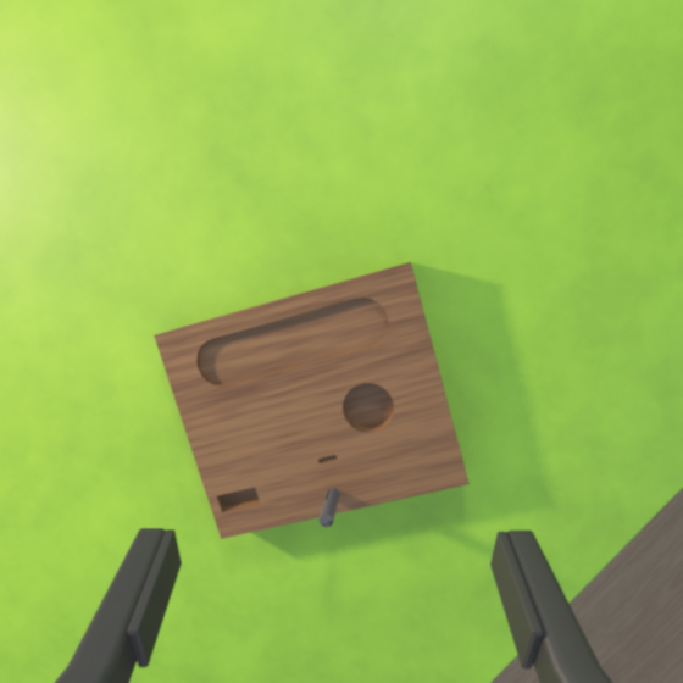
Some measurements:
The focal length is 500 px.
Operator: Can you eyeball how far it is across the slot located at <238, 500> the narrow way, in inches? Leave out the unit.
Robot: 0.5
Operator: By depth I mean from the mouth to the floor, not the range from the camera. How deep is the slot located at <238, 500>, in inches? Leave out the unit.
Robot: 0.5
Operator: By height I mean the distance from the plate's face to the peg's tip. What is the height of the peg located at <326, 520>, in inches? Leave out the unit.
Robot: 1.5
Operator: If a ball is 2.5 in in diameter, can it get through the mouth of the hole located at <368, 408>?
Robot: no
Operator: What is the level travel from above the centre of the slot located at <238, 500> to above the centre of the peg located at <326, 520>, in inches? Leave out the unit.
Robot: 2.7
